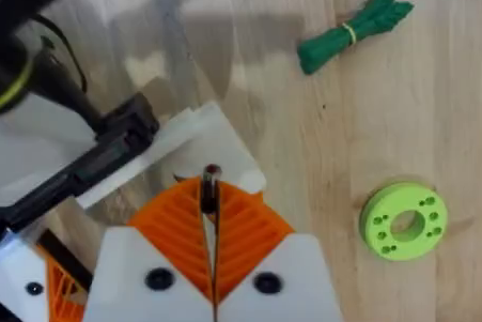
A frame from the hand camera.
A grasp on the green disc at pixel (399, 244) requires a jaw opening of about 0.087 m.
